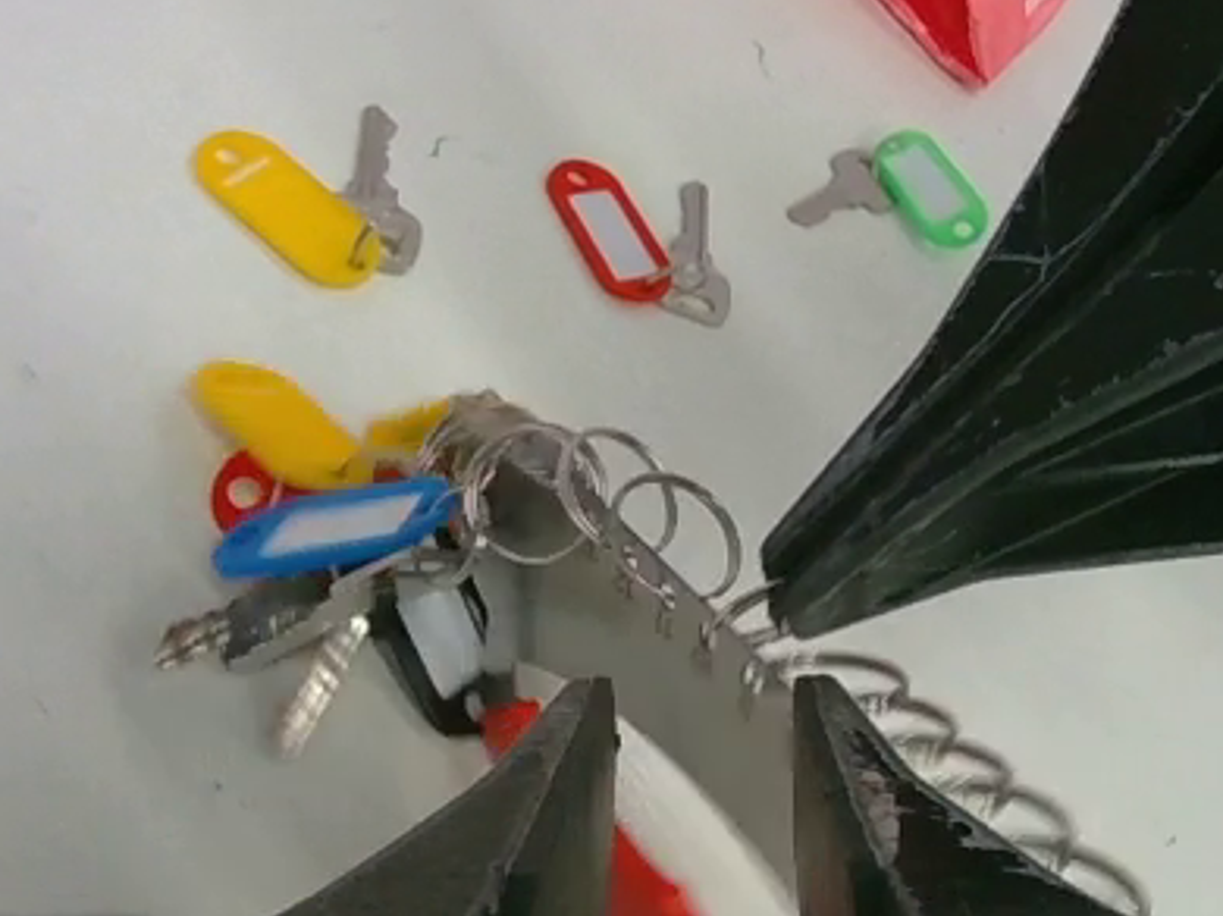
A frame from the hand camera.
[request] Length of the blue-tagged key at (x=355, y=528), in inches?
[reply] That's around 1.7 inches.
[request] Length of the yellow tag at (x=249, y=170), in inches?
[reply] That's around 1.9 inches.
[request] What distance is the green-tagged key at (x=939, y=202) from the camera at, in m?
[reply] Around 0.393 meters.
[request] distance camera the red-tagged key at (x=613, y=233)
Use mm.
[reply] Depth: 329 millimeters.
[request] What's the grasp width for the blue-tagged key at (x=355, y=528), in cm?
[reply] Somewhere near 1.3 centimeters.
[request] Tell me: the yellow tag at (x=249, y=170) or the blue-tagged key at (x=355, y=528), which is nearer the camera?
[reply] The closer one is the blue-tagged key.
